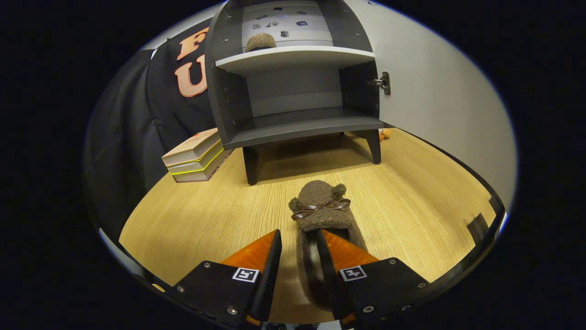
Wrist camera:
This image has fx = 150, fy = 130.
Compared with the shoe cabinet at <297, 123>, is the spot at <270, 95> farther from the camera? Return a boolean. True
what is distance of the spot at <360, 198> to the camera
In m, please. 0.247m
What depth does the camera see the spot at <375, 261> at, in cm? 6.8cm
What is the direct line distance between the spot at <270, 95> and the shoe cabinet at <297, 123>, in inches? 8.6in
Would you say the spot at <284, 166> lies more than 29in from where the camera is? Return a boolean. False
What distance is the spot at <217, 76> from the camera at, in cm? 19.1cm
